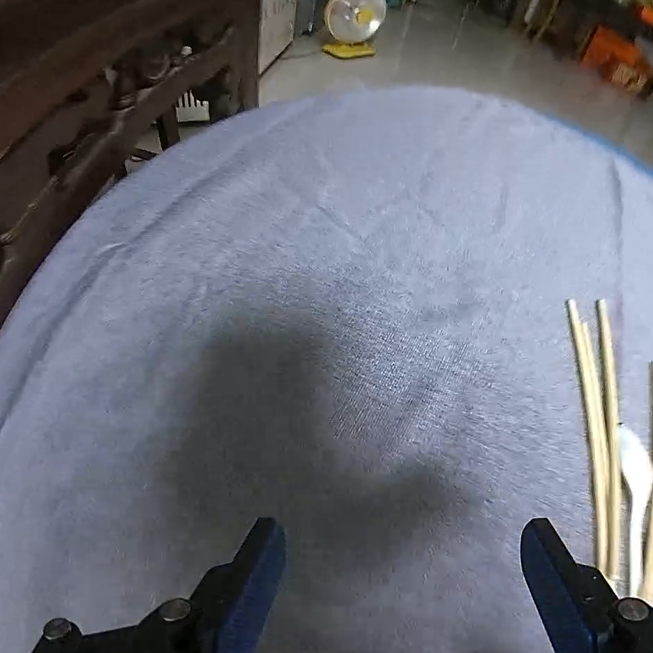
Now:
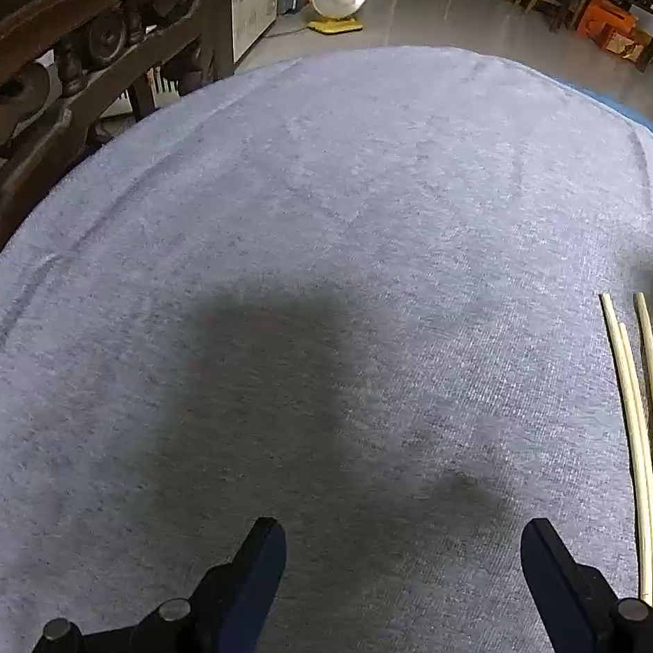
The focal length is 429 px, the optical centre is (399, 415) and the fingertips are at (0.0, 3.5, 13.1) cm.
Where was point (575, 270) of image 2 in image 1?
[546, 281]
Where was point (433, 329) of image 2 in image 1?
[427, 320]
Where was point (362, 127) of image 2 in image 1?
[376, 159]
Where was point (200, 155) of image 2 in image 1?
[243, 174]
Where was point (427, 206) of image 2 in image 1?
[427, 227]
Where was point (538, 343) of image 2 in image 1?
[510, 335]
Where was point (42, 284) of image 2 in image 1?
[105, 267]
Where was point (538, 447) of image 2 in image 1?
[508, 411]
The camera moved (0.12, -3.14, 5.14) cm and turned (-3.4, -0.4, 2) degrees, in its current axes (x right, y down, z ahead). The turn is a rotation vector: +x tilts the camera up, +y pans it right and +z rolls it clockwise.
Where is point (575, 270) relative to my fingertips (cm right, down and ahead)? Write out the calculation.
Same point in image 1: (546, 281)
Lens distortion: too large to triangulate
Depth ≈ 22.0 cm
Right of the camera ≈ 10.0 cm
Down from the camera ≈ -8.3 cm
Offset = (right, down, depth) − fingertips = (10.0, -8.3, 22.0) − (0.0, 3.5, 13.1) = (10.0, -11.8, 8.9) cm
Between the fingers? no
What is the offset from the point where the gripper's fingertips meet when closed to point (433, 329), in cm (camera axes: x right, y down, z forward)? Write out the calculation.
Same point in image 1: (427, 320)
Lens distortion: small
Without the rotation = (427, 320) rotated by (3.4, 0.4, -2) degrees = (427, 292)
Parallax in y = 292 − 329 = -37 px
Pixels from centre = 292 − 415 = -123 px
Depth = (focal length × move down − pixels from centre × move ahead) / parallax = (429 × (-3.14) − (-123) × 5.14) / (-37) = (-1347.06 − (-632.22)) / (-37) = -714.84 / (-37) = 19.3 cm
Right of the camera = (x − centre x) × depth / focal length = (433 − 399) × 19.3 / 429 = 1.5 cm
Down from the camera = (y − centre y) × depth / focal length = (329 − 415) × 19.3 / 429 = -3.9 cm
Offset = (right, down, depth) − fingertips = (1.5, -3.9, 19.3) − (0.0, 3.5, 13.1) = (1.5, -7.4, 6.2) cm
Between the fingers? no
